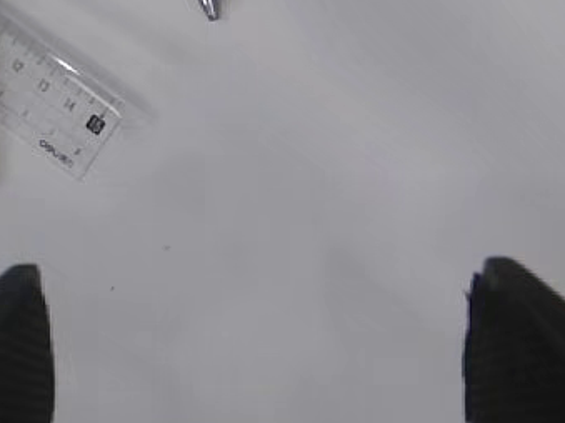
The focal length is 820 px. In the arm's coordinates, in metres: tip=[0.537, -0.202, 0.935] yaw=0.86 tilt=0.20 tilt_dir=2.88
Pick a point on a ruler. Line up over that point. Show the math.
Ruler: pixel (37, 90)
Going straight down, the gripper lands at: (284, 81)
Gap right in the image ≈ -0.075 m
Gap up in the image ≈ -0.001 m
Image right, in the arm's axes = (cos(yaw), sin(yaw)) = (cos(0.86), sin(0.86)) = (0.652, 0.758)
Image up, in the arm's axes = (-sin(yaw), cos(yaw)) = (-0.758, 0.652)
Move = gap right × image right + gap up × image up = -0.075 × (0.652, 0.758) + (-0.001) × (-0.758, 0.652) = (-0.048, -0.058) m
Target = tip + move = (0.537, -0.202) + (-0.048, -0.058) = (0.489, -0.260) m
Distance to move = √((-0.048)² + (-0.058)²) = 0.075 m
Lined up to begin with (within 0.02 m)? 0.075 ≥ 0.02, so no
